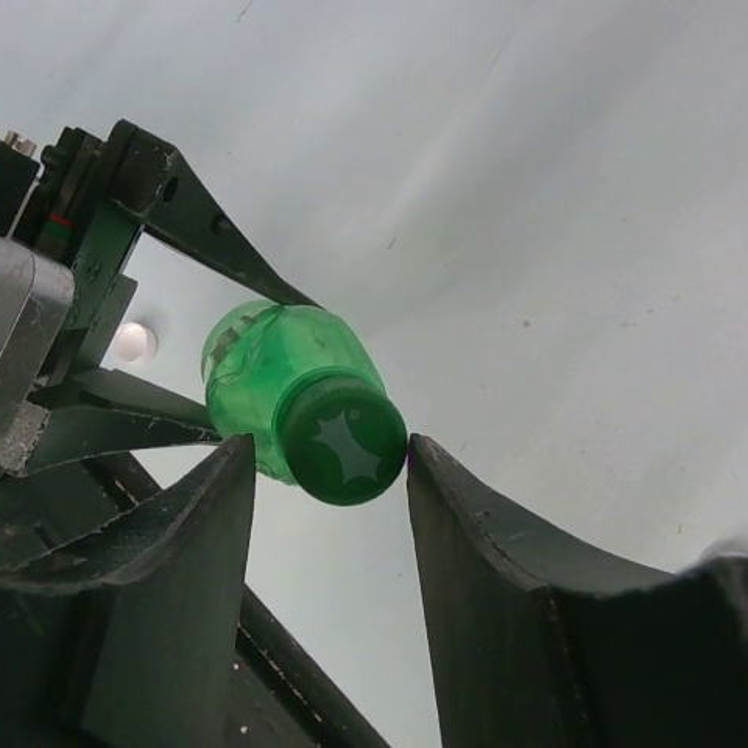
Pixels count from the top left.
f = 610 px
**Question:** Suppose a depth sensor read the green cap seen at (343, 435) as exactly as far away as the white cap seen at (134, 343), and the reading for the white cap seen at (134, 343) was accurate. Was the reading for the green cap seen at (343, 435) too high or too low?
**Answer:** Too high

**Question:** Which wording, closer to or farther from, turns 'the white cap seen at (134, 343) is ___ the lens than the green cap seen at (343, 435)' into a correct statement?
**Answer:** Farther from

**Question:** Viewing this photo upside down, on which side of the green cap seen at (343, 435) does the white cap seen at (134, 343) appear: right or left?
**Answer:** Right

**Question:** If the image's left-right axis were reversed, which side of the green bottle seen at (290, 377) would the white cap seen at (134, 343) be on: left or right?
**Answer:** Right

